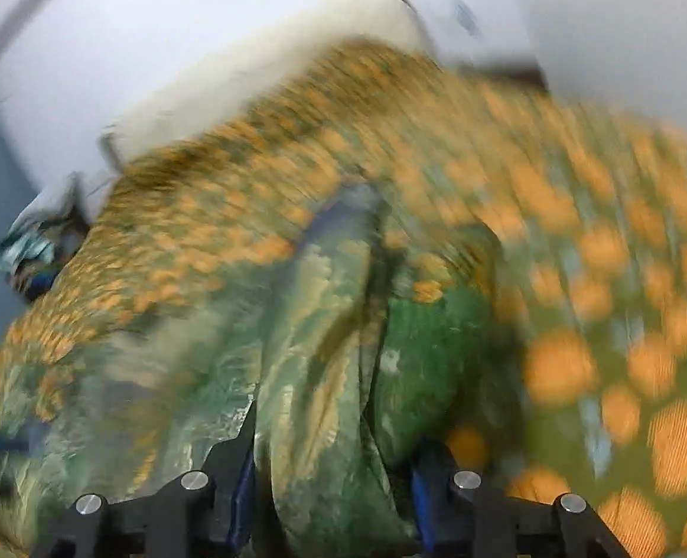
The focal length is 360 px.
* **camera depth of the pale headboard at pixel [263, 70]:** 55.3 in.
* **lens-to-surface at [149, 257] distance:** 26.5 in.
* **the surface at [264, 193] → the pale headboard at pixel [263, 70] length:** 41.8 in.
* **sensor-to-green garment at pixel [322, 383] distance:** 3.6 in.
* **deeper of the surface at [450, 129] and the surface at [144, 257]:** The surface at [144, 257].
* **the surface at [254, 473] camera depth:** 3.2 in.
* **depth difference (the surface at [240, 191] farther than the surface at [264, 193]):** 4.2 in.
